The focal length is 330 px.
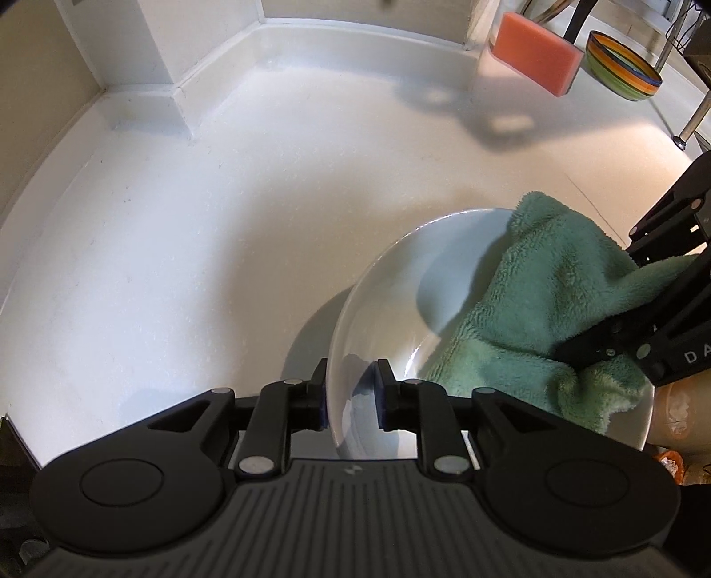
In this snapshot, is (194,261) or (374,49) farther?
(374,49)

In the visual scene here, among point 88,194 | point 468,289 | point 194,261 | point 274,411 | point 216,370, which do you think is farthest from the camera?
point 88,194

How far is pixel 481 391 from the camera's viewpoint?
0.094 metres

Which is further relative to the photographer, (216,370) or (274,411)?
(216,370)

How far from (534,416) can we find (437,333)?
10.9cm

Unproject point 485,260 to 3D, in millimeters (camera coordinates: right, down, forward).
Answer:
(66, -18, 163)

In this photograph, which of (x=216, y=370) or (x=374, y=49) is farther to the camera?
(x=374, y=49)

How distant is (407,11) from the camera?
0.221 metres

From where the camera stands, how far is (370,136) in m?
0.268

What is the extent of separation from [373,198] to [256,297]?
4.42 inches

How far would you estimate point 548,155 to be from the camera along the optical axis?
263 millimetres

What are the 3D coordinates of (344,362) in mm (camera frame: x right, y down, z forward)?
(-5, 27, 134)

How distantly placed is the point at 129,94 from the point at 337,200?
0.273 m

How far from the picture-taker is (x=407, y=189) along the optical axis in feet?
0.808

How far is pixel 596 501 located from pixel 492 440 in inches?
1.30

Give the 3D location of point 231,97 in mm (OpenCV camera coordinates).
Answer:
(-138, -217, 298)

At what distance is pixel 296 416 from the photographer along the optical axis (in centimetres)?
9.7

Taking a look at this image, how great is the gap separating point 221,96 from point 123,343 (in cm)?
26.5

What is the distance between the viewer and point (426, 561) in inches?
1.46

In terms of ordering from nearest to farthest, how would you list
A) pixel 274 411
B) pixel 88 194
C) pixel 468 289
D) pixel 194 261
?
pixel 274 411 < pixel 468 289 < pixel 194 261 < pixel 88 194

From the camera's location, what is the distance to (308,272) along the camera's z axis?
0.731ft

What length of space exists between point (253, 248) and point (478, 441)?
0.201 meters

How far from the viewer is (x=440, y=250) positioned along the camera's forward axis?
160 millimetres
